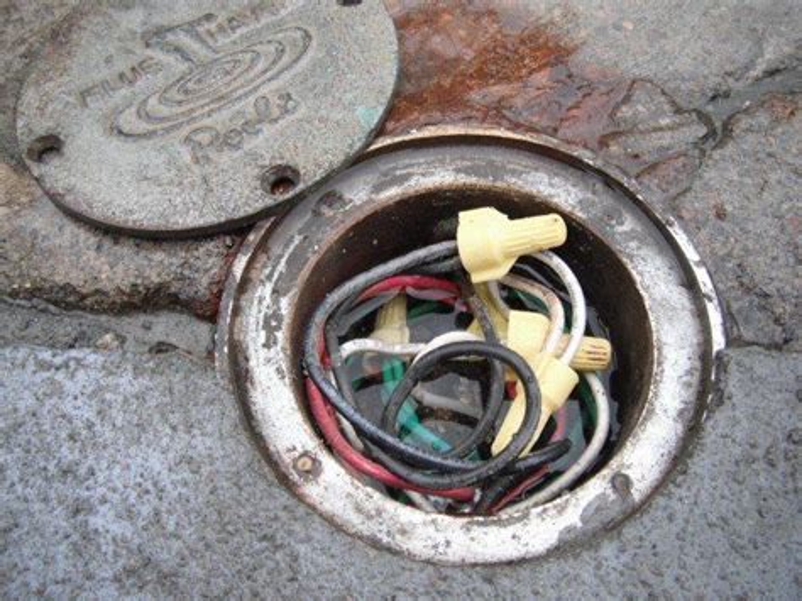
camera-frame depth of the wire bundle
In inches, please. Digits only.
13.3
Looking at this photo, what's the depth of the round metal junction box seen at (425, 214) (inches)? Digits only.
14.3
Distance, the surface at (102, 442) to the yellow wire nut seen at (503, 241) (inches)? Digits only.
4.8
